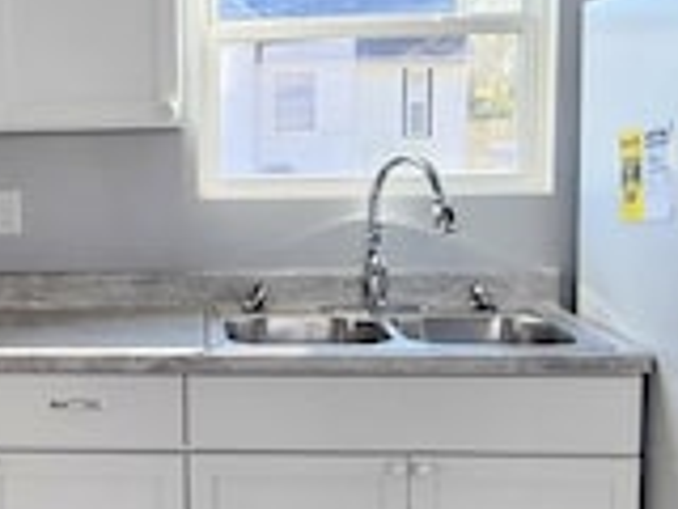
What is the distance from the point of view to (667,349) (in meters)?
2.41

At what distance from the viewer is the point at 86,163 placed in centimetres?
291

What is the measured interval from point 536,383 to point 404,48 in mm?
1015

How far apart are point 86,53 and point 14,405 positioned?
33.0 inches

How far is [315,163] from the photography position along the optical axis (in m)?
3.03

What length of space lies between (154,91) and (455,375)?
0.91 metres

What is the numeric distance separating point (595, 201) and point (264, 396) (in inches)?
35.4

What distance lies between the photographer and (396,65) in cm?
305

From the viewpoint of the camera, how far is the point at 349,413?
2.40 metres

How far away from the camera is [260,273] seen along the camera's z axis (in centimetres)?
298

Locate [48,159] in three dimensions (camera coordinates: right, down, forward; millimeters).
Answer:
(-758, -249, 2888)

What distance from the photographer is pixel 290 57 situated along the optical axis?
301cm

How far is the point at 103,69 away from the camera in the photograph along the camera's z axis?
261 centimetres

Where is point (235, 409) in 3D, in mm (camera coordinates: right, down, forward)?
(-227, 319, 2376)

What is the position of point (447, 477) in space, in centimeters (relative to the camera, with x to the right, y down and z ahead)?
(19, 45, 244)

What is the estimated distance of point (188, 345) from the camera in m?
2.42
